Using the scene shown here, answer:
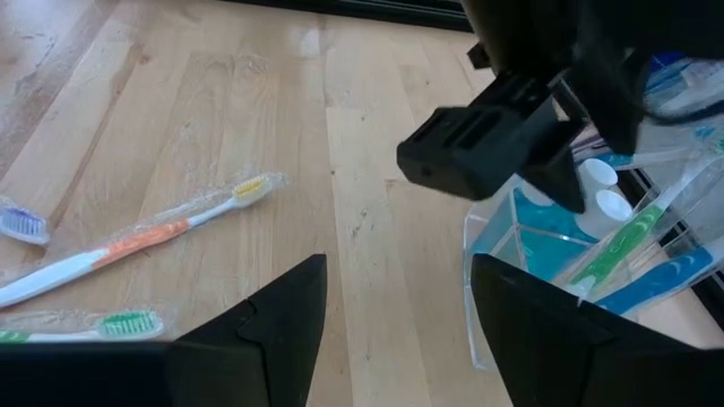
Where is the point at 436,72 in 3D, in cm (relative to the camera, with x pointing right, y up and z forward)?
(9.0, 16.4, 45.4)

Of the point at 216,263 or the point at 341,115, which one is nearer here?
the point at 216,263

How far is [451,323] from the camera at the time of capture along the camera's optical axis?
0.25 m

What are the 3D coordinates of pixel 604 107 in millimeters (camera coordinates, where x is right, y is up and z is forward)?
(135, 54, 203)

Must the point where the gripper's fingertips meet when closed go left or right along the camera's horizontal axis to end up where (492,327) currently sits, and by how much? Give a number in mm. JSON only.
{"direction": "right", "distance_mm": 22}

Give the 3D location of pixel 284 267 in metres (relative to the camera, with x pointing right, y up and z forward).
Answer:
(-0.055, -0.043, 0.252)

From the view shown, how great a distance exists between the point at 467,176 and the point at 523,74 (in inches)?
2.52

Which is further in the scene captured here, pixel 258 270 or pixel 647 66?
pixel 258 270

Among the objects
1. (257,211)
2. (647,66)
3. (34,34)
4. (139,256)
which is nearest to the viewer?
(647,66)

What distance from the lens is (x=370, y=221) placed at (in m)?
0.29

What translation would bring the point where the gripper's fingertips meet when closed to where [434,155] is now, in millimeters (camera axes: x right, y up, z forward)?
(18, 38, 36)

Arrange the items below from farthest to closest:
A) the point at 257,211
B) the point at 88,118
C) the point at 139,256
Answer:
1. the point at 88,118
2. the point at 257,211
3. the point at 139,256

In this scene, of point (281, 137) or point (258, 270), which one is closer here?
point (258, 270)

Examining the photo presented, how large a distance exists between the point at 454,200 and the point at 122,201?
0.26 meters

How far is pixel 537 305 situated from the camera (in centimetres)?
7.2

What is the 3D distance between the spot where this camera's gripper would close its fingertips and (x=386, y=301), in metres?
0.15

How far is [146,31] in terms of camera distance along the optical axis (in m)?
0.40

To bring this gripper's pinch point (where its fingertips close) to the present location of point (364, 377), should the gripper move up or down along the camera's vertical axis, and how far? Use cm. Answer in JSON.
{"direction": "down", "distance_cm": 8.4}

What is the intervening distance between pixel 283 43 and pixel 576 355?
0.45m

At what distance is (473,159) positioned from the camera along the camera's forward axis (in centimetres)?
13.5

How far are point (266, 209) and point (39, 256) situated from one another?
14.2 cm

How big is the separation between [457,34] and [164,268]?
1.627 feet

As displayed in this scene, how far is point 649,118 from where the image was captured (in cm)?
19.8

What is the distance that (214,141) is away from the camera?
1.029ft

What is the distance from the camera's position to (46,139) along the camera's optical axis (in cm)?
28.2

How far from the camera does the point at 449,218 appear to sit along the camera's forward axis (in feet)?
1.01

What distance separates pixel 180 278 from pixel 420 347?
0.16 metres
